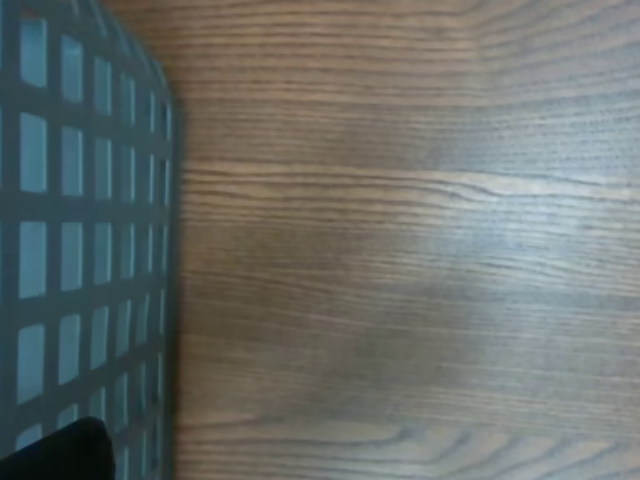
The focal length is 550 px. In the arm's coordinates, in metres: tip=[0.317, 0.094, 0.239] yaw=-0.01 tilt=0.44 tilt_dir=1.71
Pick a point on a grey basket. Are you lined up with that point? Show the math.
Grey basket: at (15, 124)
Where the gripper would land: (415, 303)
Error right in the picture: about -0.138 m
Error up in the picture: about 0.079 m
Picture right, in the arm's axes = (cos(yaw), sin(yaw)) = (cos(-0.01), sin(-0.01)) = (1.000, -0.010)
Picture up, in the arm's axes = (-sin(yaw), cos(yaw)) = (0.010, 1.000)
Move = error right * picture right + error up * picture up = -0.138 * (1.000, -0.010) + 0.079 * (0.010, 1.000) = (-0.137, 0.080) m
Target = tip + move = (0.317, 0.094) + (-0.137, 0.080) = (0.180, 0.174) m
Distance to move = sqrt((-0.137)^2 + 0.080^2) = 0.159 m
Lined up (within 0.02 m)? 0.159 >= 0.02, so no
